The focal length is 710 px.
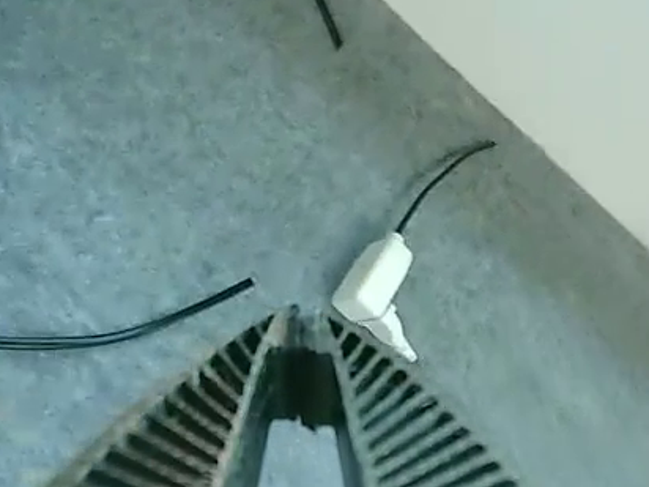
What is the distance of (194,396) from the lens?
10.3cm

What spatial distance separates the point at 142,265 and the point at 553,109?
31.0cm

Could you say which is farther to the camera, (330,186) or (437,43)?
(437,43)

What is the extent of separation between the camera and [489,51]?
0.495 m

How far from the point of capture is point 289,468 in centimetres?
38.1

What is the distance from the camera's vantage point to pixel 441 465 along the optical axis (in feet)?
0.309

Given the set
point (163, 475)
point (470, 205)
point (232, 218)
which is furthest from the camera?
point (470, 205)

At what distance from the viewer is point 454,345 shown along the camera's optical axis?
447mm

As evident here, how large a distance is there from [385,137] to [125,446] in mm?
393

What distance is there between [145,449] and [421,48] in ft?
1.501

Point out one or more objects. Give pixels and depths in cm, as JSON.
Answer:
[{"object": "loose white plug", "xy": [377, 279], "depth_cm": 40.1}]

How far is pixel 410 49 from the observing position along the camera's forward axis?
0.503 m

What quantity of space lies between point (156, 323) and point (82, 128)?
112 millimetres

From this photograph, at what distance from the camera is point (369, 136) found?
1.523 feet

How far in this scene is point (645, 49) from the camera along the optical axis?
436mm

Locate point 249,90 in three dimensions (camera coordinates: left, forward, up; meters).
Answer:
(0.046, 0.435, 0.094)

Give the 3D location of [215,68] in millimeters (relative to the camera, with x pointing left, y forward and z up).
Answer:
(66, 429, 106)

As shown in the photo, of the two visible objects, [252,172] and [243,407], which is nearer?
[243,407]
